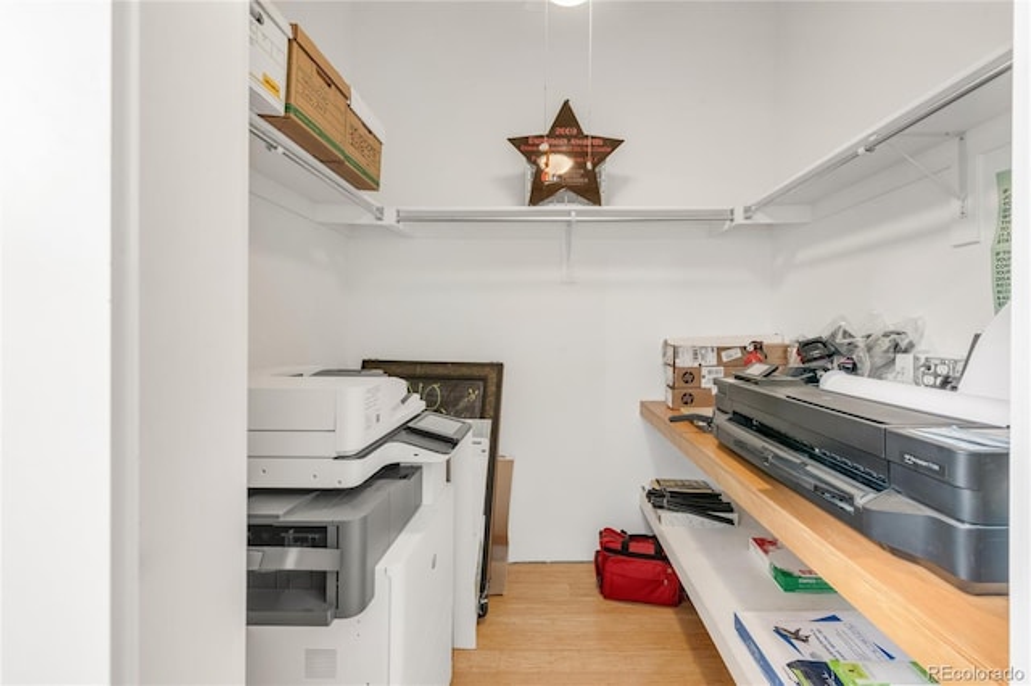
The width across the red bag works out to 0.34 meters.
The direct distance between the framed picture leaning on wall near (x=458, y=404) and the closet rod near (x=561, y=214) works out to 0.80 meters.
Seen from the camera, the red bag lies at a depth of 1.94 meters.
The estimated length of the framed picture leaning on wall is 0.98 meters.
The object referred to as the closet rod near (x=561, y=214) is roughly 1.16 meters long.
